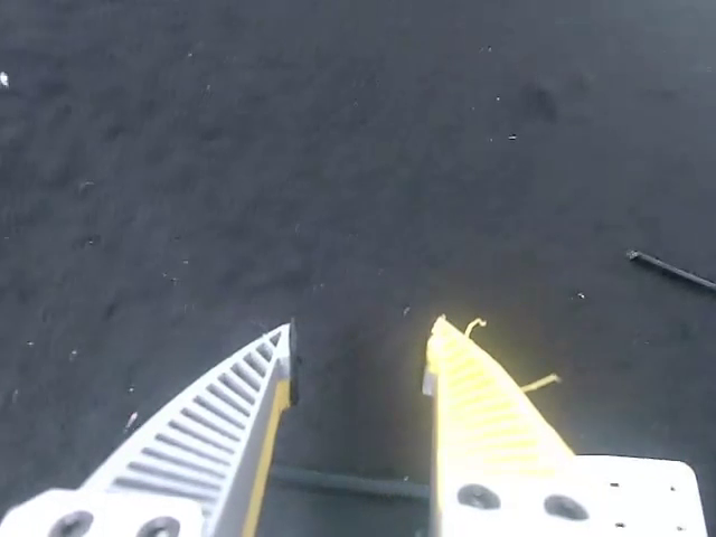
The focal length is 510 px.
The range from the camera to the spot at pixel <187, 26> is 25.0 centimetres.
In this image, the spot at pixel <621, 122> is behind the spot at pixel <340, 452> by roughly 11.4 centimetres.
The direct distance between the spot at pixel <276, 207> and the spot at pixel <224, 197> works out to 2.2 centimetres.
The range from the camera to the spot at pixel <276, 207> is 21.4 centimetres.
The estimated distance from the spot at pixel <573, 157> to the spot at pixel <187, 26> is 20.6 centimetres.
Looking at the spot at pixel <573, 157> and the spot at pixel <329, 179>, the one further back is the spot at pixel <573, 157>.
